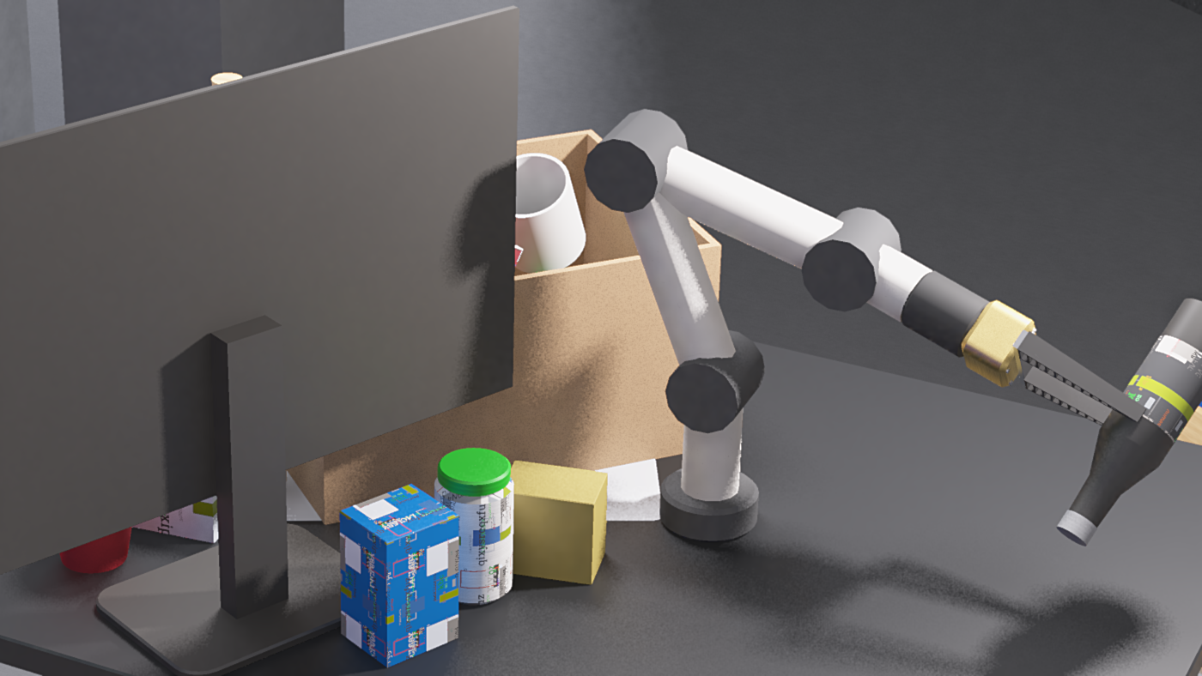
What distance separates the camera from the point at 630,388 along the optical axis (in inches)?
107.76

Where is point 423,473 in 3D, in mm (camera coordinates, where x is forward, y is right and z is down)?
(2679, -166, 127)

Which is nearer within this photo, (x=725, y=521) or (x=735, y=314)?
(x=725, y=521)

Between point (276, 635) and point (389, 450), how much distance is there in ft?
0.826

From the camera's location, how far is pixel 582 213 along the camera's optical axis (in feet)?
9.782

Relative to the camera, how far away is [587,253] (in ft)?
9.827

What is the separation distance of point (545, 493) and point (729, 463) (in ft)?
0.618

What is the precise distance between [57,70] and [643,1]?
1.221m

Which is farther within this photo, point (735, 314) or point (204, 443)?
point (735, 314)

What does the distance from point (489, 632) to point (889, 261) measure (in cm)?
48.3

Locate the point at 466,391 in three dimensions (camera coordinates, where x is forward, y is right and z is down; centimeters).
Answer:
(261.3, -12.3, 4.9)

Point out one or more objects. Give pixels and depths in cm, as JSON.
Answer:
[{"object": "bottle", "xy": [1155, 431], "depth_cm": 244.4}]

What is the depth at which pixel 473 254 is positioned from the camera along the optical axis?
100.59 inches

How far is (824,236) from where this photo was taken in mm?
2550

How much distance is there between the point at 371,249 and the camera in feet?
8.109

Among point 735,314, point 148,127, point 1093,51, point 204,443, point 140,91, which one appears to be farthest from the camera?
point 1093,51

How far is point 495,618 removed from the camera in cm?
252.2

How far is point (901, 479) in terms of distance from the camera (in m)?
2.765
